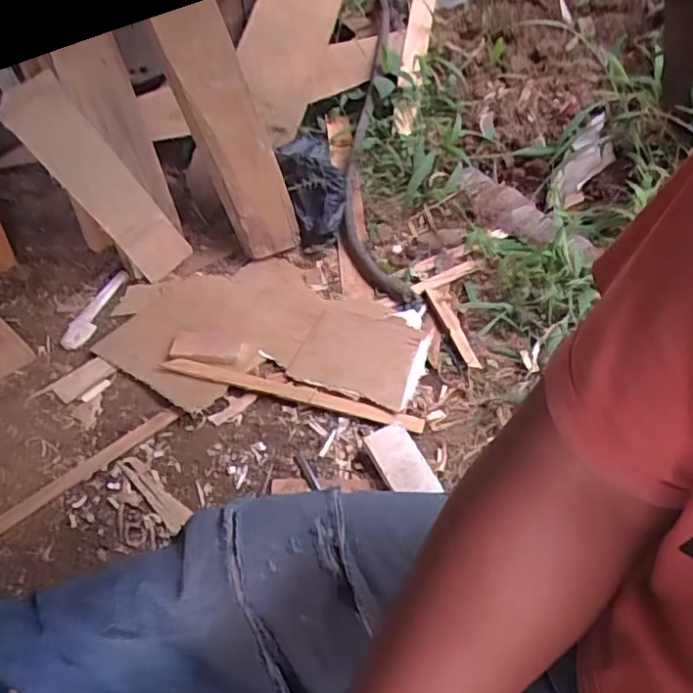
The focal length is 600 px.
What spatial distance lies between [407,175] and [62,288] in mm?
698

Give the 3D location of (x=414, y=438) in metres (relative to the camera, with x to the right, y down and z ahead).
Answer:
(0.096, 0.129, 0.851)

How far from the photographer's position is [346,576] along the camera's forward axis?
1.496 ft

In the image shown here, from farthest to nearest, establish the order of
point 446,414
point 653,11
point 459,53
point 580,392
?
point 459,53, point 653,11, point 446,414, point 580,392

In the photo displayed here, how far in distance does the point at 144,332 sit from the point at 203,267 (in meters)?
0.174

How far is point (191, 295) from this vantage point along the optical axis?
3.523 ft

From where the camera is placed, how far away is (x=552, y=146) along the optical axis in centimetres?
125.9

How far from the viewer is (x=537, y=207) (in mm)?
1137

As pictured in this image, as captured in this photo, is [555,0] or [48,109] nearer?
[48,109]

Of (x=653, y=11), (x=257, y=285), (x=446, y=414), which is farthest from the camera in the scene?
(x=653, y=11)

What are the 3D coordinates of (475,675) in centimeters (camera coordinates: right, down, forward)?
(6.6, 16.9, 31.0)

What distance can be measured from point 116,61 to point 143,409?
1.788 feet

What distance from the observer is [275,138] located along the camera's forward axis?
1.239 m

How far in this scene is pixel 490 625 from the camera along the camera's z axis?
0.308 m

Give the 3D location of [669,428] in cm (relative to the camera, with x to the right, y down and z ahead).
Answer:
(14.1, 3.6, 26.1)

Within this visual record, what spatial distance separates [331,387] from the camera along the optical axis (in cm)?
91.7

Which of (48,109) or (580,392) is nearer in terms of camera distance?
(580,392)

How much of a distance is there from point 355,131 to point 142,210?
0.534m

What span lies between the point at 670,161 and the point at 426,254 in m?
0.475

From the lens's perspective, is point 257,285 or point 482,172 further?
point 482,172

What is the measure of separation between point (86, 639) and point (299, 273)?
69.7 centimetres

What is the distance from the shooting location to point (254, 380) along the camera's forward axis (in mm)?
918

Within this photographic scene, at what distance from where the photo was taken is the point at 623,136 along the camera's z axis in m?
1.189
